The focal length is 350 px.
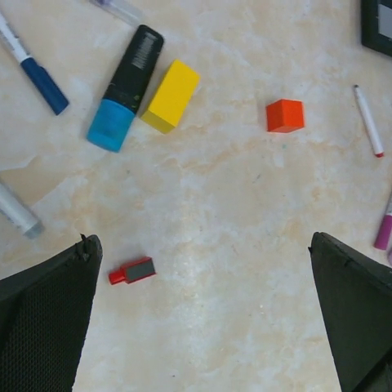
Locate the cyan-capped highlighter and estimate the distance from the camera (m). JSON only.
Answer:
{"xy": [126, 87], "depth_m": 0.267}

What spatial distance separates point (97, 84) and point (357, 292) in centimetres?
24.0

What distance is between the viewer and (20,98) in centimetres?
25.1

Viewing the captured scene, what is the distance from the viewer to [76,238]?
259 millimetres

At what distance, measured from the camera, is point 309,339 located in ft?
1.116

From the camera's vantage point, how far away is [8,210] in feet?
0.768

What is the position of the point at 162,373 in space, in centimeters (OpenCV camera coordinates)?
(-2.6, 14.0, 27.8)

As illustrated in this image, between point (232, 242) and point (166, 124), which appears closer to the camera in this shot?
point (166, 124)

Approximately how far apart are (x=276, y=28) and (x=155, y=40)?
0.141 meters

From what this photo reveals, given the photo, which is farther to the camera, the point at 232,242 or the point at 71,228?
the point at 232,242

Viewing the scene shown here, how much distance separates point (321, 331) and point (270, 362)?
6.6 cm

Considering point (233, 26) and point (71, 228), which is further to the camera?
point (233, 26)

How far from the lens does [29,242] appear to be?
24.7cm

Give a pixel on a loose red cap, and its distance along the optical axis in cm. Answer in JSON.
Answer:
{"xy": [131, 270], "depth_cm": 26.2}

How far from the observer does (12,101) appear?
0.816 ft

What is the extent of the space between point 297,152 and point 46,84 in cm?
23.3

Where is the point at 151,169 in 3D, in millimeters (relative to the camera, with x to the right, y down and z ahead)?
(-36, -21, 287)

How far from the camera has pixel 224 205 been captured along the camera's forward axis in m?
0.312

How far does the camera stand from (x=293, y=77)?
1.169 feet
